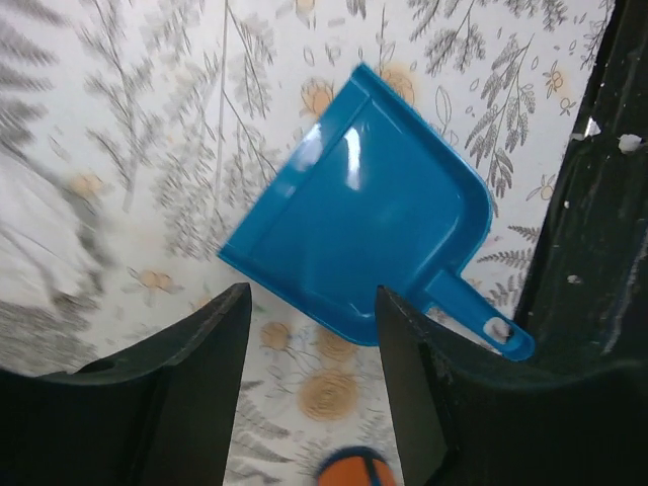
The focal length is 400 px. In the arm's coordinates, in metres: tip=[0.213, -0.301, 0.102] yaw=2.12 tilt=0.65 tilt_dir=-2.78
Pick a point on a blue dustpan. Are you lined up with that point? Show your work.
Blue dustpan: at (375, 205)
Going straight down, the gripper lands at: (294, 244)
Error right in the image ≈ 0.046 m
Error up in the image ≈ 0.022 m
Image right, in the arm's axes = (cos(yaw), sin(yaw)) = (cos(2.12), sin(2.12)) = (-0.522, 0.853)
Image up, in the arm's axes = (-sin(yaw), cos(yaw)) = (-0.853, -0.522)
Move = error right * image right + error up * image up = 0.046 * (-0.522, 0.853) + 0.022 * (-0.853, -0.522) = (-0.043, 0.028) m
Target = tip + move = (0.213, -0.301) + (-0.043, 0.028) = (0.170, -0.273) m
Length of the move = sqrt((-0.043)^2 + 0.028^2) = 0.051 m
Lined up (within 0.02 m)? 0.051 >= 0.02, so no
